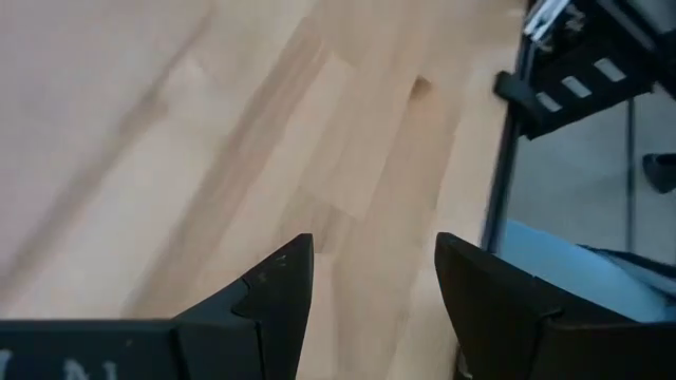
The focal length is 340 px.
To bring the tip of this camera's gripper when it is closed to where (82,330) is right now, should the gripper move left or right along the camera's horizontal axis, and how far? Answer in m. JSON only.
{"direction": "left", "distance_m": 0.037}

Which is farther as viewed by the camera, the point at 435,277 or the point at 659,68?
the point at 659,68

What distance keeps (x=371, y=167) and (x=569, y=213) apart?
1.807 meters

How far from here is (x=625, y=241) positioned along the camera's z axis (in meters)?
1.788

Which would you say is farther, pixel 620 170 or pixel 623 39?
pixel 620 170

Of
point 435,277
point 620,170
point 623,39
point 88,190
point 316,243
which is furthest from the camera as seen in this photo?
point 620,170

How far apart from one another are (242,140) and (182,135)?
31mm

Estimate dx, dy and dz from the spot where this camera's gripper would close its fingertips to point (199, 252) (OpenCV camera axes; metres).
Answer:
(-0.080, 0.010, 0.059)

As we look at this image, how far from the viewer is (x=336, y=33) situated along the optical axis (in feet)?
0.792

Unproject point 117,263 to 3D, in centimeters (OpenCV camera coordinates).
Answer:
(-10.1, 3.2, 15.3)

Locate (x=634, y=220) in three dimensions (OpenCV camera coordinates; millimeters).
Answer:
(1625, 148, 1874)

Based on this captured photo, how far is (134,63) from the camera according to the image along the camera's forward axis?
17.8cm

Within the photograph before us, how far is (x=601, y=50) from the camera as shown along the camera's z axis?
0.430 meters

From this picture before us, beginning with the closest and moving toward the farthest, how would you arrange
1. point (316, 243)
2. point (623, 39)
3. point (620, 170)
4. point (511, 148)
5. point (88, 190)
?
point (88, 190)
point (316, 243)
point (511, 148)
point (623, 39)
point (620, 170)

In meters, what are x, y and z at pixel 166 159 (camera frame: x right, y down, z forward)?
(-0.089, -0.017, 0.173)

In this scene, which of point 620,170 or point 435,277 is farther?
point 620,170

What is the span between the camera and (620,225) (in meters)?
1.807

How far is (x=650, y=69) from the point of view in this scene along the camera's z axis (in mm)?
432

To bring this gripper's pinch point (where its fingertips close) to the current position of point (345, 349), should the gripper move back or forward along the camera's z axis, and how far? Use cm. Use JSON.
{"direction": "forward", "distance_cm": 7.7}

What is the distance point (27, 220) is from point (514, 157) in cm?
31.9

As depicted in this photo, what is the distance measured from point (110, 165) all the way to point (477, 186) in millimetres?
237

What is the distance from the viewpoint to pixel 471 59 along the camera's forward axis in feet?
0.980

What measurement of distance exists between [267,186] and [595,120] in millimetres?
2379

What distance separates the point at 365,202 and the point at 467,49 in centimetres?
18.4

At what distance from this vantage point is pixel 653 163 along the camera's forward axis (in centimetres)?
203.5

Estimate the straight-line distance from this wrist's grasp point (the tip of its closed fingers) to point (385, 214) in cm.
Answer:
11.2

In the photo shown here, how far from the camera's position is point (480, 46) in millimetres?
309
